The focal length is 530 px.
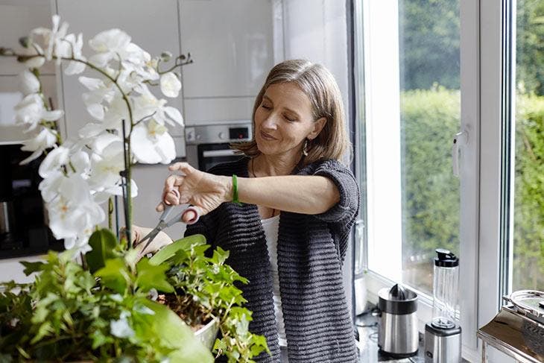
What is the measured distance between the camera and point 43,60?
471 millimetres

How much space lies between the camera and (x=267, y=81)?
47.9 inches

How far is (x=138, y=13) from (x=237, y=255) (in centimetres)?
160

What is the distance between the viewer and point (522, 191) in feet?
4.20

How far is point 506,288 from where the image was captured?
134cm

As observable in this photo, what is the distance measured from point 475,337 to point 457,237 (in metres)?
0.31

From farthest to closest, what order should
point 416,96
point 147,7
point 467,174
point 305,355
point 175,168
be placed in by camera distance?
1. point 147,7
2. point 416,96
3. point 467,174
4. point 305,355
5. point 175,168

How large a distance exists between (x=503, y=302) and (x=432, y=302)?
338 mm

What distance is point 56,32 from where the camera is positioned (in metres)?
0.47

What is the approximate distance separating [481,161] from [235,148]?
64cm

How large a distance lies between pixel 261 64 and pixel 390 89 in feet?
2.60

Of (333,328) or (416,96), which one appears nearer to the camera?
(333,328)

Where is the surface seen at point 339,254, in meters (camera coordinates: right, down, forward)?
(0.16, 0.18, 1.26)

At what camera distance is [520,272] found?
1305mm

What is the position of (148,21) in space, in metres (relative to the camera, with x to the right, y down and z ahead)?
(-0.56, -0.72, 2.37)

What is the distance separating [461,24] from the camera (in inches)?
54.4

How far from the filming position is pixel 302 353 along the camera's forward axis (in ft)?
3.83

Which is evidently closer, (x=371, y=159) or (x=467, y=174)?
(x=467, y=174)

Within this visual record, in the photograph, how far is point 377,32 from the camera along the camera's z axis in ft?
6.56

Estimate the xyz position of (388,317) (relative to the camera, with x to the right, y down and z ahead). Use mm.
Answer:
(337, 392, 1521)

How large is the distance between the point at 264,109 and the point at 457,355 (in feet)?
2.65

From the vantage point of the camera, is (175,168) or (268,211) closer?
(175,168)

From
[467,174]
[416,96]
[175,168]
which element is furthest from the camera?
[416,96]
